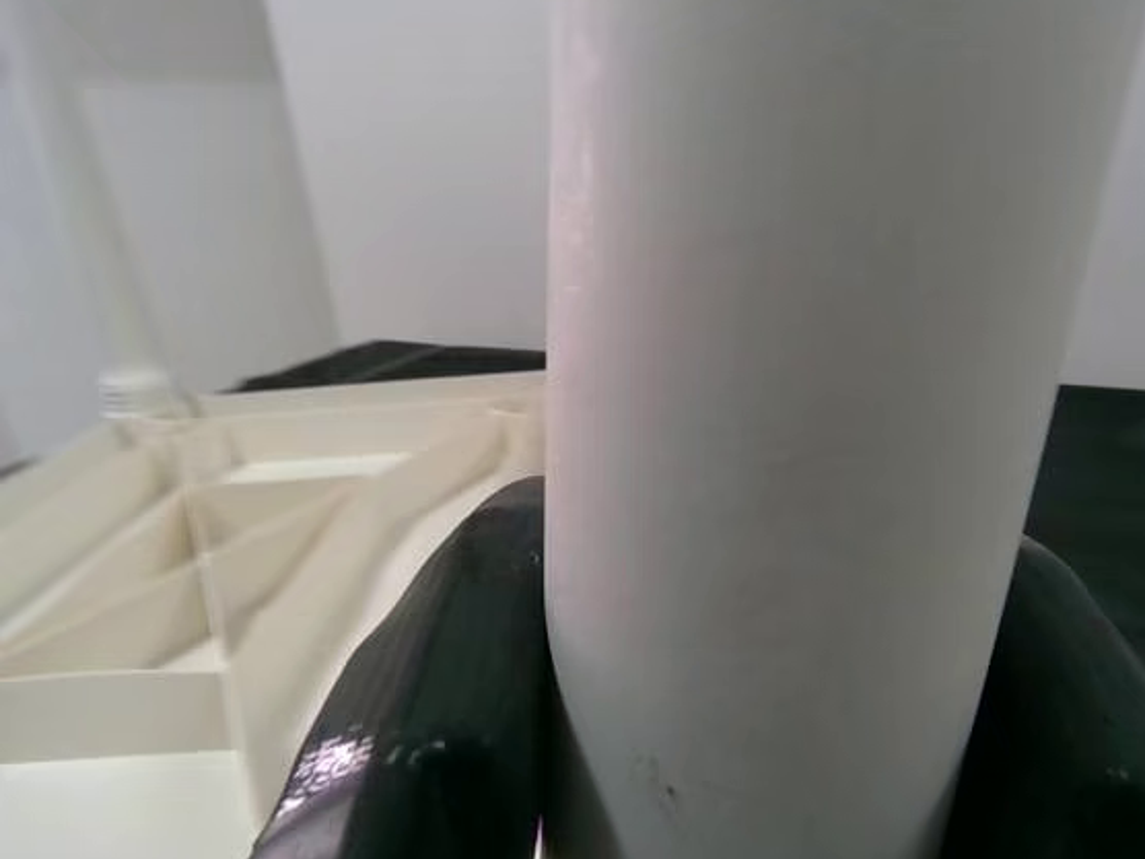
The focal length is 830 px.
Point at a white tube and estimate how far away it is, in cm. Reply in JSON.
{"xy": [820, 246], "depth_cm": 5.2}
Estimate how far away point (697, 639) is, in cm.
5.6
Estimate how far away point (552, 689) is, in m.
0.065
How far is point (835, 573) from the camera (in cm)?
5.4
